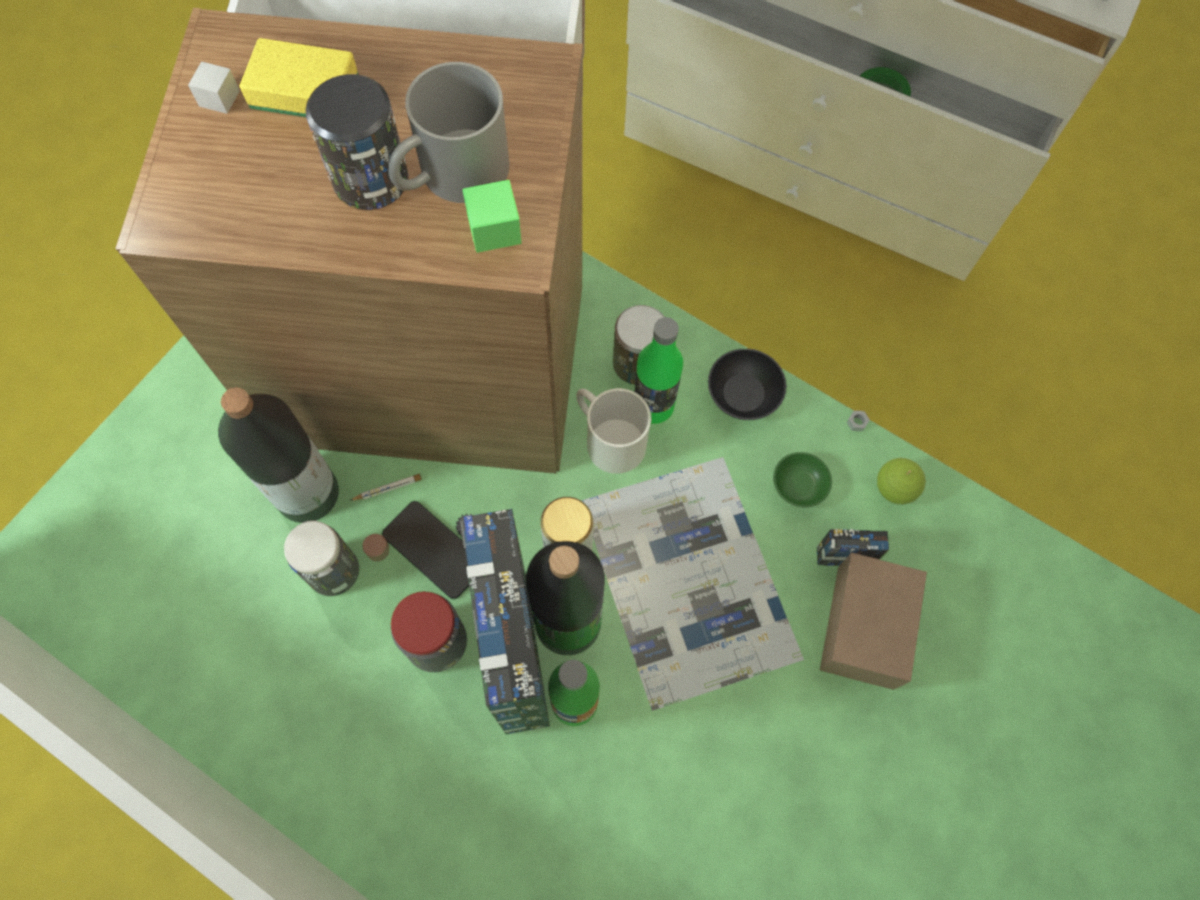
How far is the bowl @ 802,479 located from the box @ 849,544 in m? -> 0.15 meters
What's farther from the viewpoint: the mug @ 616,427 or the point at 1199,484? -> the point at 1199,484
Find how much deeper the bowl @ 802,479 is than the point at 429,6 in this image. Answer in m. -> 0.22 meters
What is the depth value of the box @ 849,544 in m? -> 1.29 meters
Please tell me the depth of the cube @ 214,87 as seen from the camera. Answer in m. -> 0.99 meters
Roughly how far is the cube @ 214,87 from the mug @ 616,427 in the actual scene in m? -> 0.68 meters
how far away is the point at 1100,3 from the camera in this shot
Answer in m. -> 1.75 meters
